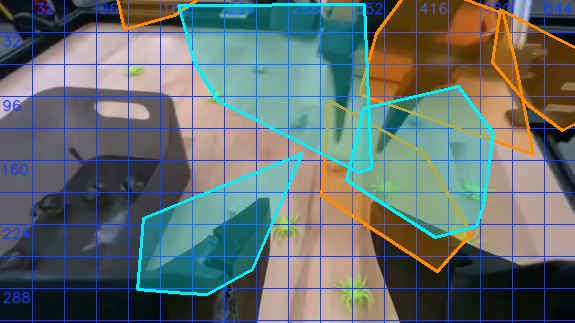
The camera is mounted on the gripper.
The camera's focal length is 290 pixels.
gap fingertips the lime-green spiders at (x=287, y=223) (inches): 5.9
